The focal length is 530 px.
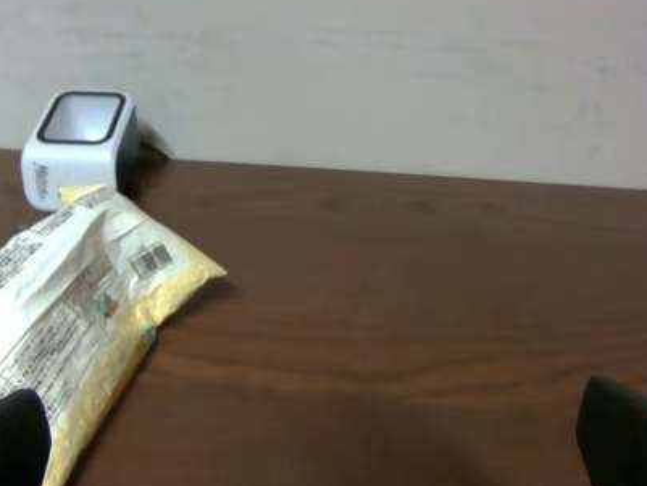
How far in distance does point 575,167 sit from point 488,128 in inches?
4.42

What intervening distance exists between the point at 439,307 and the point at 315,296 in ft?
0.31

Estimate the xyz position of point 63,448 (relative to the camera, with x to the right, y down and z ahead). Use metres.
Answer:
(-0.130, 0.102, 0.255)

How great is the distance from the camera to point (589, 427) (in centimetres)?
9.4

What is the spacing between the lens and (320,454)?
0.927 feet

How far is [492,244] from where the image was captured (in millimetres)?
483

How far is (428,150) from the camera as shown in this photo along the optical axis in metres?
0.60

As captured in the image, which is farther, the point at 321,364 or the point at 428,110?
the point at 428,110

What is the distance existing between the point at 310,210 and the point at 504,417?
0.28 m

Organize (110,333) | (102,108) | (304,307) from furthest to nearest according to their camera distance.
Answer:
(102,108)
(304,307)
(110,333)

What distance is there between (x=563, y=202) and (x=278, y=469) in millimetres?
434

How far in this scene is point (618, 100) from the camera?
22.03 inches

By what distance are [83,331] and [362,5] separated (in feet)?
1.34

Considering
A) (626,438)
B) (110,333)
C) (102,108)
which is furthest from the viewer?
(102,108)

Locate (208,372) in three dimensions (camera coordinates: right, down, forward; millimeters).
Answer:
(-73, 82, 329)

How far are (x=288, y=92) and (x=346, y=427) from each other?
0.39m

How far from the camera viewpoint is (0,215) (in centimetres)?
48.4

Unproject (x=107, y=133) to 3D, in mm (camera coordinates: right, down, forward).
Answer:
(-205, -104, 486)

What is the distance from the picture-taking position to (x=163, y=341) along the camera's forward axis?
1.149ft

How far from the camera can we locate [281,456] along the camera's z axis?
28.0cm

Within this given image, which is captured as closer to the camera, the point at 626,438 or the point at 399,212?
the point at 626,438

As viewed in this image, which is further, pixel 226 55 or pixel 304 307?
pixel 226 55

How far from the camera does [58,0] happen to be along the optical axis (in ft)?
1.74
